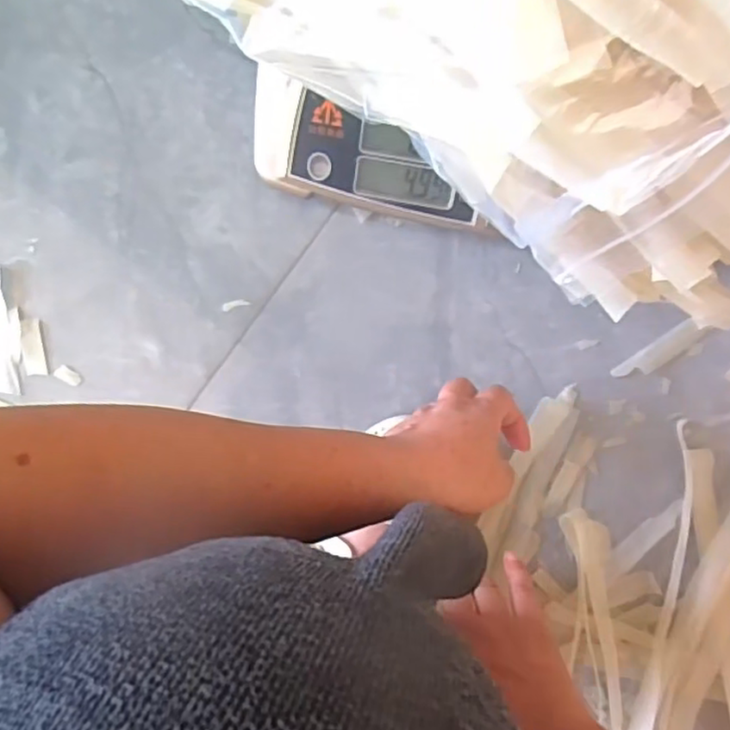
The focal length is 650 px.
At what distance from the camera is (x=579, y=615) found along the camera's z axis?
486 mm

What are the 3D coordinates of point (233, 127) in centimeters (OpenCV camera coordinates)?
(-10.4, -18.7, 51.2)

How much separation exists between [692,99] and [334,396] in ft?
1.156

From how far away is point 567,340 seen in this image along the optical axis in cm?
50.5

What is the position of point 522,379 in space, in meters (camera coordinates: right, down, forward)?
(0.121, 0.011, 0.507)

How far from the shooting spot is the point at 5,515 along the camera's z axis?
0.201 m

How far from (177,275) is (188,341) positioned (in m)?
0.054

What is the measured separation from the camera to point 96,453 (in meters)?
0.229

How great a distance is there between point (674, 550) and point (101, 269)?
0.495 metres

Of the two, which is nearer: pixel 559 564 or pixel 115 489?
pixel 115 489

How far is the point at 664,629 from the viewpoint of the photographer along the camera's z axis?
0.485 metres

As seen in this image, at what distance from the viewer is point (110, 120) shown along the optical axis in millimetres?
516

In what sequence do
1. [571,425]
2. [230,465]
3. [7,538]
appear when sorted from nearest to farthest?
[7,538] < [230,465] < [571,425]

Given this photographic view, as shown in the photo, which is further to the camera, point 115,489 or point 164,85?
point 164,85

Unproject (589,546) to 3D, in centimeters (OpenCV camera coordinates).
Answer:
(16.7, 13.5, 49.1)

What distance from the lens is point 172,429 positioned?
255mm

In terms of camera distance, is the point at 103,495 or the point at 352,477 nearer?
the point at 103,495

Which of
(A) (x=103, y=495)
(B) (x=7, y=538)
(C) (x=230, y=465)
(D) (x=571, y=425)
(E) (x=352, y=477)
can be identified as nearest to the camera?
(B) (x=7, y=538)

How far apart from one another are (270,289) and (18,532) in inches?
13.15

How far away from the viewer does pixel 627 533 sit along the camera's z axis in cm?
50.6

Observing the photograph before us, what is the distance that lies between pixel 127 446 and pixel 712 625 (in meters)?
0.452

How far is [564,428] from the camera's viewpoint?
50.0 centimetres

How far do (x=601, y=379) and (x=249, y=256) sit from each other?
0.288 meters
